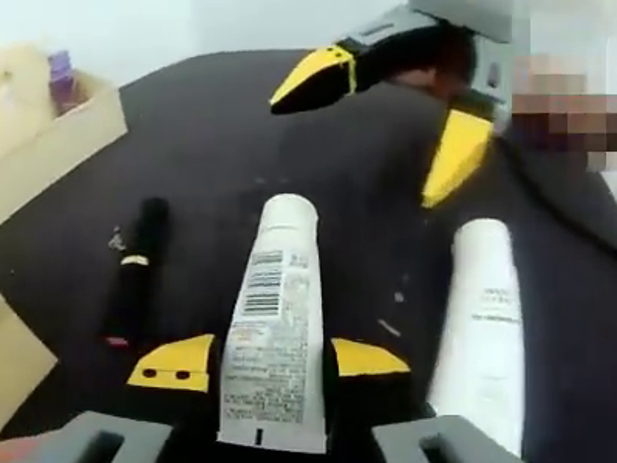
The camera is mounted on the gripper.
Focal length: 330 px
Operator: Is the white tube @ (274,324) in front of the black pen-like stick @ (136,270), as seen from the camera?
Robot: Yes.
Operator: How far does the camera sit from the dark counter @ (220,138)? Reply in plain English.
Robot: It's 0.277 m away.
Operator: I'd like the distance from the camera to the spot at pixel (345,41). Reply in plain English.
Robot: About 0.175 m from the camera.
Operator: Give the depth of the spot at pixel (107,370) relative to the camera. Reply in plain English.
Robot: 0.114 m or so.
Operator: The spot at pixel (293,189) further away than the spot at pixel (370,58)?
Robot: Yes.
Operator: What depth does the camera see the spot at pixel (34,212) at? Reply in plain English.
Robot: About 0.201 m.
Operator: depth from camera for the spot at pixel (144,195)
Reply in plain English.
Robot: Approximately 0.213 m.
